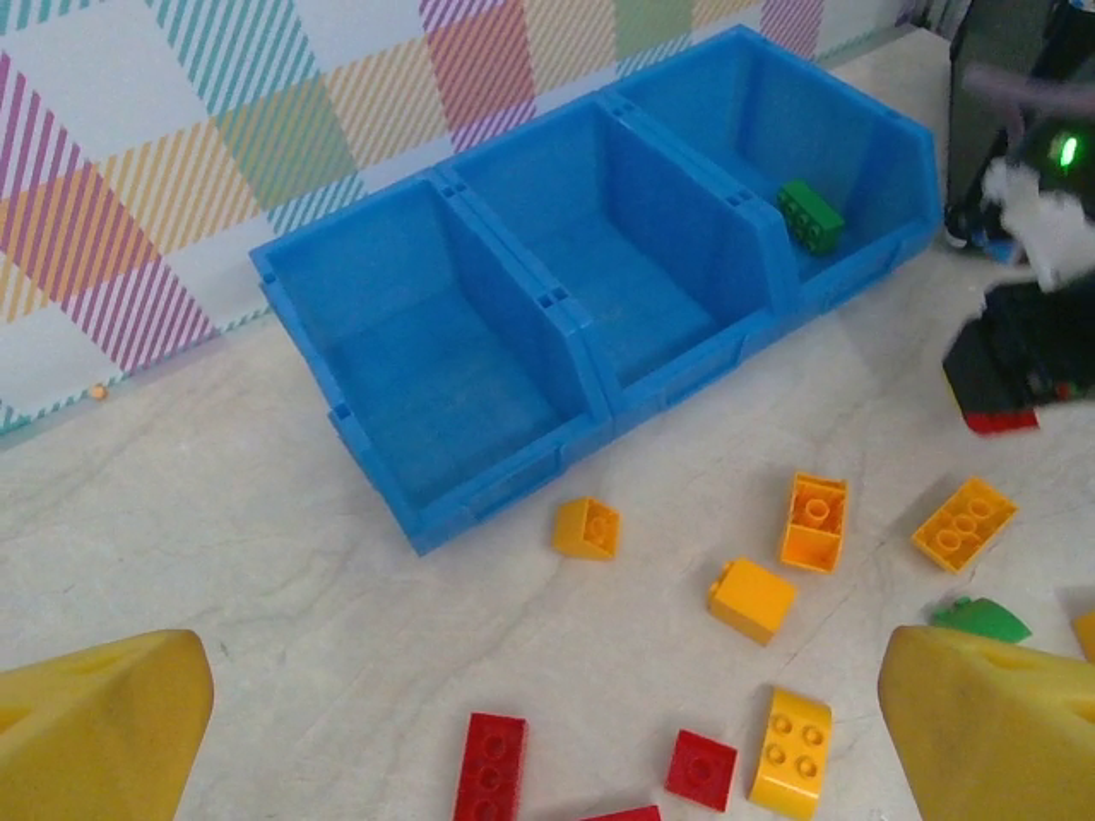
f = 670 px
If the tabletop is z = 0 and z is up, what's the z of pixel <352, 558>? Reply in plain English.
Its height is 0.000 m.
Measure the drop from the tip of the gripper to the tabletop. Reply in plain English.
The tips are 0.331 m up.
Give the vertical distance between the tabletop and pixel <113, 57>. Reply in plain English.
It's 0.223 m up.
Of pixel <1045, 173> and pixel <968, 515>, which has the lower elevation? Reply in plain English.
Pixel <968, 515> is lower.
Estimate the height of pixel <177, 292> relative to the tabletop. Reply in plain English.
Its height is 0.042 m.
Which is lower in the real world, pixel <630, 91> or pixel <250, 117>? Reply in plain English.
It's pixel <630, 91>.
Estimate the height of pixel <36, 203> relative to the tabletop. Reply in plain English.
Its height is 0.155 m.
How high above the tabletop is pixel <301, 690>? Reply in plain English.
It's 0.000 m up.
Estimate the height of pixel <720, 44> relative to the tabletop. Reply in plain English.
It's 0.112 m up.
